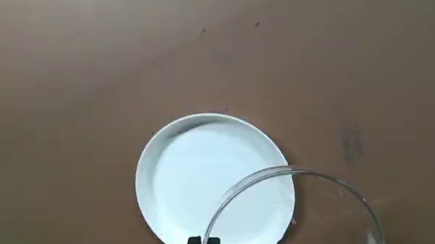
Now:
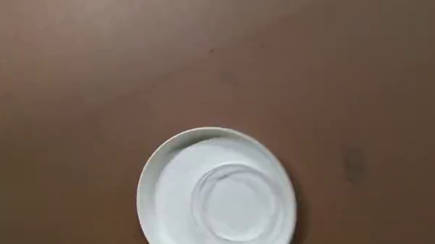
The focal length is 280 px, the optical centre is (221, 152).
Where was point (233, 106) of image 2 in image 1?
[230, 89]
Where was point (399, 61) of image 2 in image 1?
[399, 38]
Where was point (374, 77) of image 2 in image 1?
[374, 56]
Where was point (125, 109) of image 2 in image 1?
[117, 95]
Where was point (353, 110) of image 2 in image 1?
[352, 91]
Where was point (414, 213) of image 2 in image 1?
[408, 189]
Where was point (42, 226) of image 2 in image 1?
[43, 215]
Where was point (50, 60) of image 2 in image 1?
[32, 46]
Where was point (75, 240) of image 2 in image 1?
[78, 227]
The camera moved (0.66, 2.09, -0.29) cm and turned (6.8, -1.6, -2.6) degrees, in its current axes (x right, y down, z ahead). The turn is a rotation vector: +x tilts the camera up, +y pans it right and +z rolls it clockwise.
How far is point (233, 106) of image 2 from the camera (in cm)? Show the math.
Same point in image 1: (230, 89)
Lens distortion: small
Without the rotation = (230, 89) rotated by (-6.8, 1.6, 2.6) degrees = (240, 124)
Disparity in y = 124 - 106 = 18 px
Pixels from centre = 124 - 152 = -28 px
Depth = (focal length * move down - pixels from centre * move ahead) / disparity = (280 * 2.09 - (-28) * (-0.29)) / 18 = (585.2 - 8.12) / 18 = 577.08 / 18 = 32.1 cm
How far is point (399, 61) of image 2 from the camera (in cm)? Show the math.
Same point in image 1: (399, 38)
Lens distortion: small
Without the rotation = (399, 38) rotated by (-6.8, 1.6, 2.6) degrees = (407, 81)
Disparity in y = 81 - 61 = 20 px
Pixels from centre = 81 - 152 = -71 px
Depth = (focal length * move down - pixels from centre * move ahead) / disparity = (280 * 2.09 - (-71) * (-0.29)) / 20 = (585.2 - 20.59) / 20 = 564.61 / 20 = 28.2 cm
